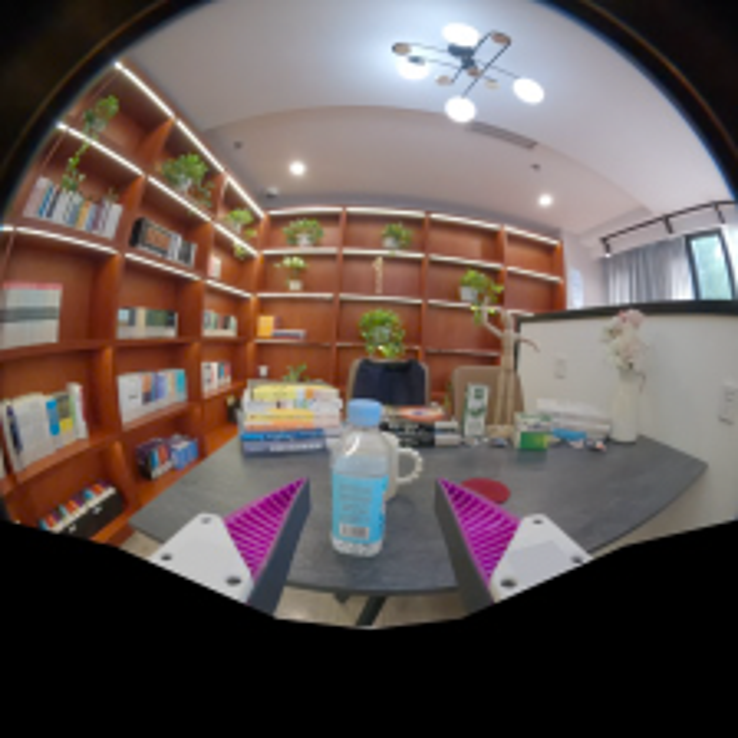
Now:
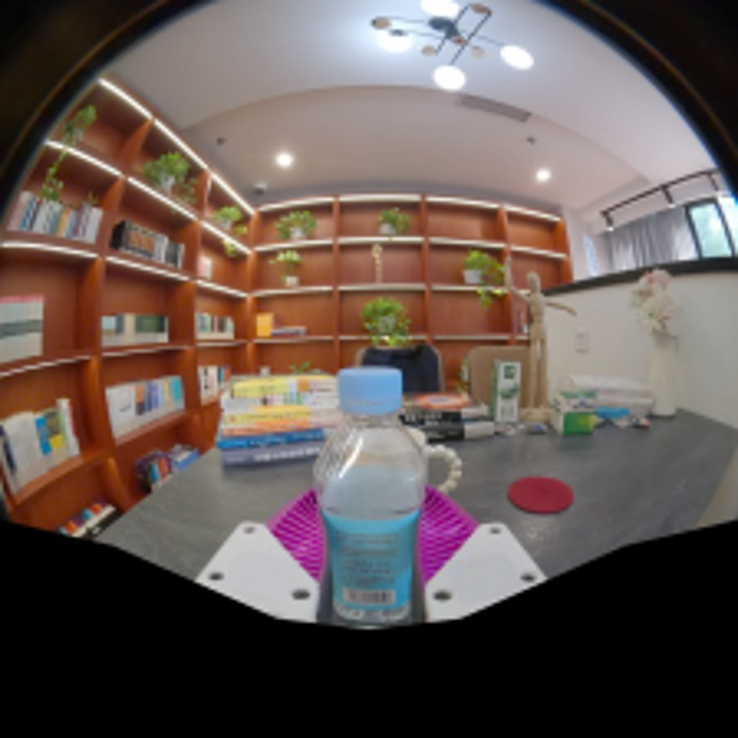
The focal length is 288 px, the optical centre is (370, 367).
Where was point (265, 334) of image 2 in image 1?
[266, 334]
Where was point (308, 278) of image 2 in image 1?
[311, 284]
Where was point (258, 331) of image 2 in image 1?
[260, 331]
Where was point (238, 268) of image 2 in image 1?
[245, 269]
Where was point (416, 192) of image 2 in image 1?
[421, 209]
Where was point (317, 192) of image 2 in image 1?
[326, 202]
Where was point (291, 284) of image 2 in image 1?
[294, 289]
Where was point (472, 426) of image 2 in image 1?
[442, 436]
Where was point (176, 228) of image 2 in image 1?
[190, 228]
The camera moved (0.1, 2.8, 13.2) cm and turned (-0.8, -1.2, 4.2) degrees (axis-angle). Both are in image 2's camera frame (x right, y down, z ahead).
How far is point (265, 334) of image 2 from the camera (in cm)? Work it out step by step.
Same point in image 1: (266, 334)
Lens distortion: small
With the camera's turn undone = (266, 334) rotated by (0.8, 1.2, -4.2) degrees = (270, 338)
Parallax in x = 270 - 265 = 5 px, too small to triangulate
Estimated depth ~ 256.8 cm
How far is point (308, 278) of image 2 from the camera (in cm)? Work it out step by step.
Same point in image 1: (311, 284)
Lens distortion: small
With the camera's turn undone = (311, 284) rotated by (0.8, 1.2, -4.2) degrees = (311, 284)
Parallax in y = 284 - 278 = 6 px, too small to triangulate
Estimated depth ~ 257.4 cm
